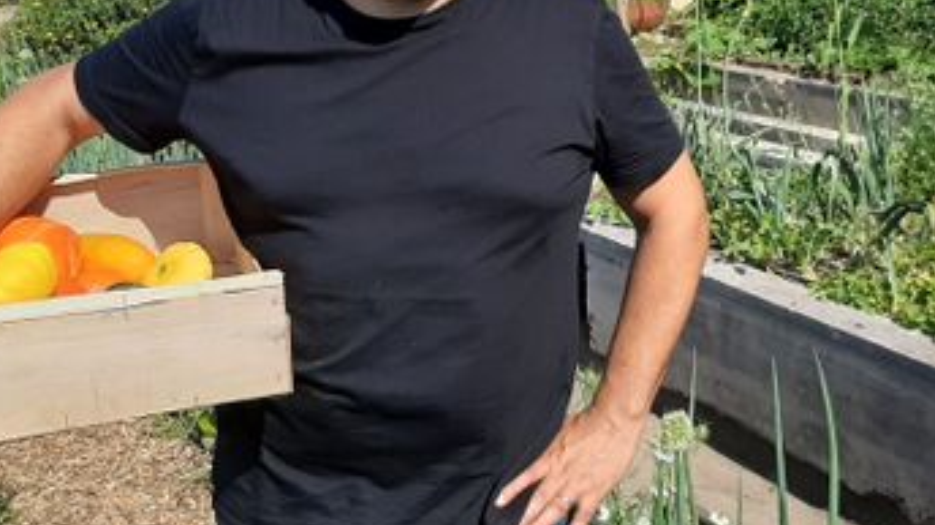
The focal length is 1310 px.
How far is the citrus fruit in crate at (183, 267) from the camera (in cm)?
154.7
